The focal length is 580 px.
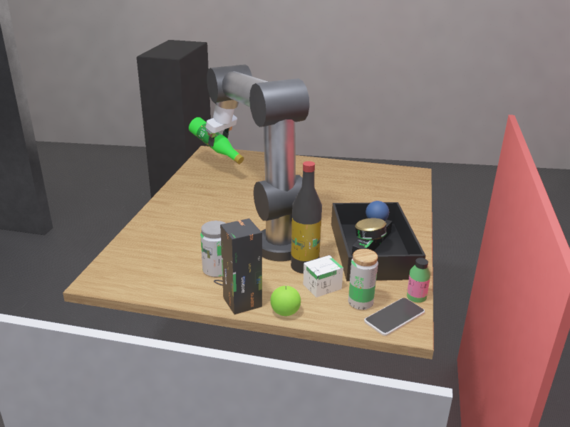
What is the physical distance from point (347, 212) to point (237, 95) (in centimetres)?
47.5

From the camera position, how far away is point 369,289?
1.361m

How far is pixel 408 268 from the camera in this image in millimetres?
1491

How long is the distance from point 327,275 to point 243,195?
60.2cm

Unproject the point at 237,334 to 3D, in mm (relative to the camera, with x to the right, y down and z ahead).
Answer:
(-219, 561, 2663)

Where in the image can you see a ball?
[377, 211]

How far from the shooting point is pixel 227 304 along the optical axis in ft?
4.596

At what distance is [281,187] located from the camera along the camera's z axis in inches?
59.11

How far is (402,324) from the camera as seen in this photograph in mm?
1337

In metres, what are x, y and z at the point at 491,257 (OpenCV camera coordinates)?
(0.720, 0.153, 2.013)

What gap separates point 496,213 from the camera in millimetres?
2018

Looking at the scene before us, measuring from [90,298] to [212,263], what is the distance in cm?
31.0

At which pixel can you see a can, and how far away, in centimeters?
(370, 229), 156.6 centimeters

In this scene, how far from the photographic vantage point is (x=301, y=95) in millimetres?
1416

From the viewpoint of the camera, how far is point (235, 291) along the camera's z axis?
1338 millimetres

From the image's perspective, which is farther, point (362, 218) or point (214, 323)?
point (362, 218)

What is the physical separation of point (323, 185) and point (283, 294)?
29.18 inches

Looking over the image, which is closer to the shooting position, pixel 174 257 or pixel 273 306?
pixel 273 306

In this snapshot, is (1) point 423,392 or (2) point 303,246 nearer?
(1) point 423,392

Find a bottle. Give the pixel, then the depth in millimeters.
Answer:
(419,281), 1394 millimeters
